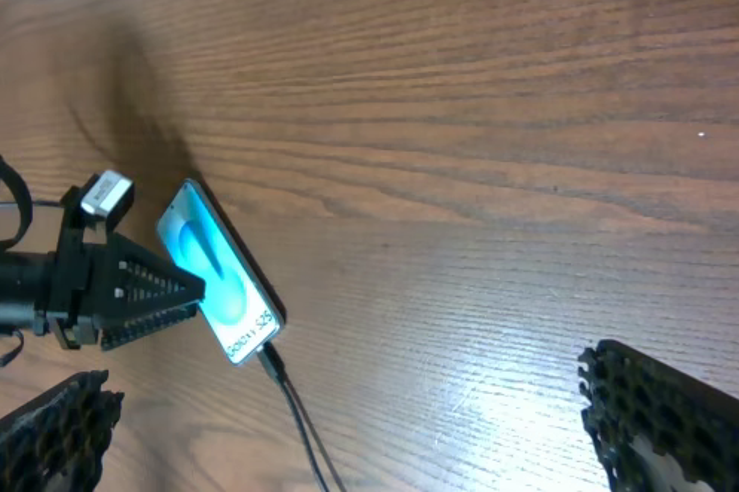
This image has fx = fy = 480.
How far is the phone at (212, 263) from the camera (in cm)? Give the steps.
True size ≈ 14.5 cm
Edges: (174, 196), (260, 345)
Apparent size = √((260 - 174)² + (345 - 196)²) = 172 px
Distance from the camera = focal length · true size / apparent size = 480 · 14.5 / 172 = 40.5 cm
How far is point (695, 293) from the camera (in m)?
0.219
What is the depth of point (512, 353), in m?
0.268
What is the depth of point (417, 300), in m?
0.298
